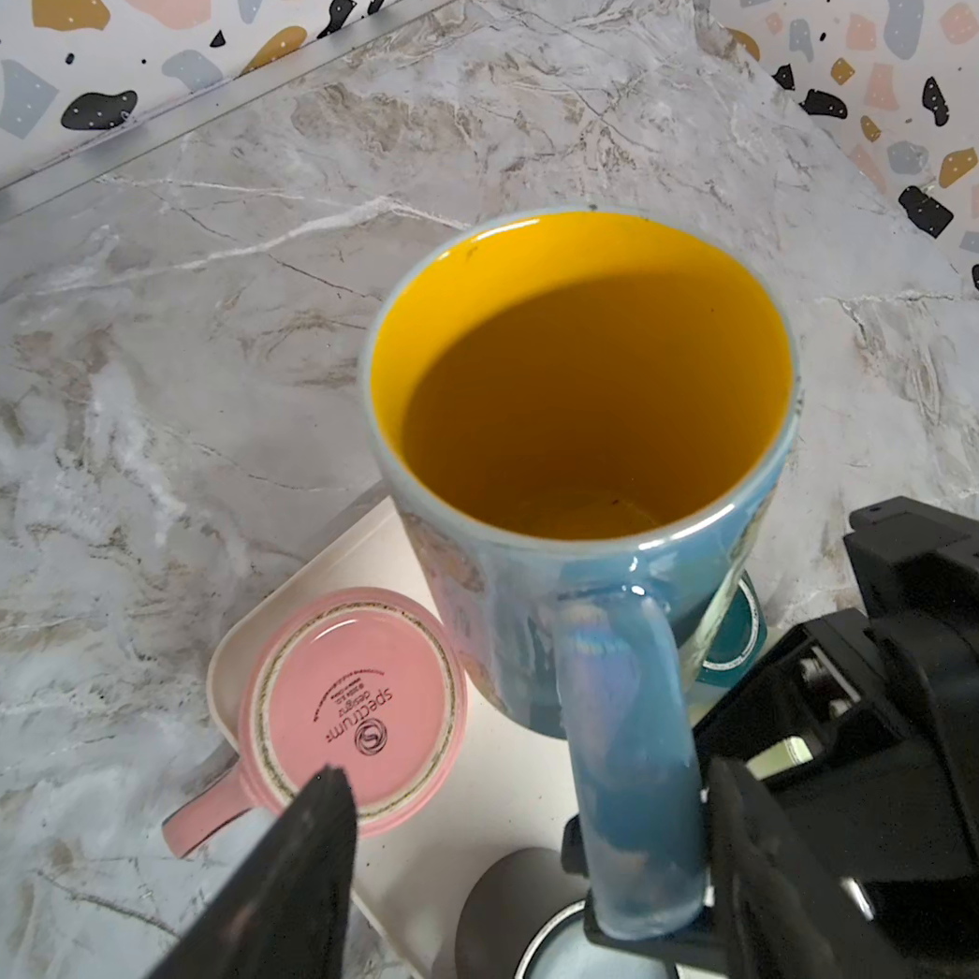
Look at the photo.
If the gripper always grabs whichever remaining object is closest to the camera, would it grab the handle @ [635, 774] later than the pink mug? Answer in JSON. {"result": "no"}
In the camera's view, should the gripper head right or left to get from the handle to the pink mug? Answer in JSON. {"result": "left"}
Suppose one were moved onto the camera's line of sight to the other, both keeping their distances. Which of the pink mug or the handle would be blocked? Answer in JSON. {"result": "the pink mug"}
For an arm entering from the right edge of the camera's view, which of the pink mug or the handle is first in line? Answer in JSON. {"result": "the handle"}
